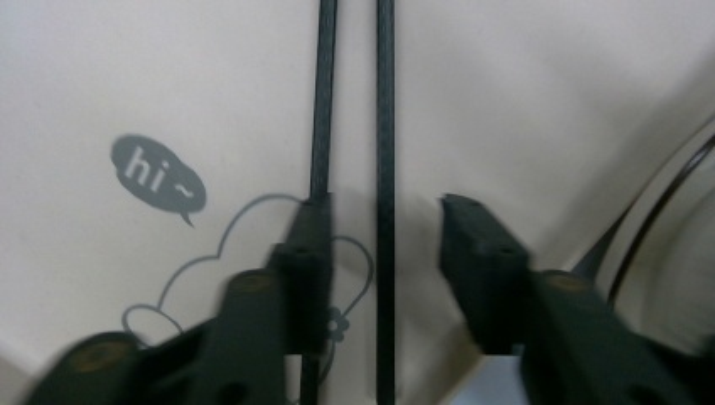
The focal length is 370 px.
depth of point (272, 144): 0.111 m
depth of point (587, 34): 0.104 m
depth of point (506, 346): 0.076 m
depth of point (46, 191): 0.113 m
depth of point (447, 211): 0.088 m
